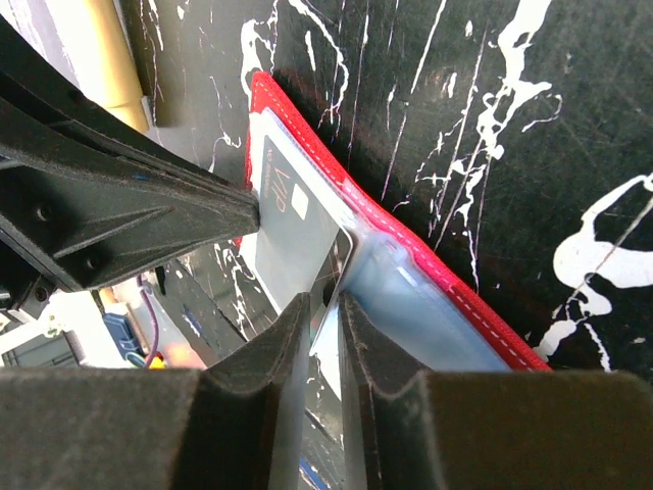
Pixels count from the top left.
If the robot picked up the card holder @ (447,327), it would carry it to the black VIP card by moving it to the left in the frame.
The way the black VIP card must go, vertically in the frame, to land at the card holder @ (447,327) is down.
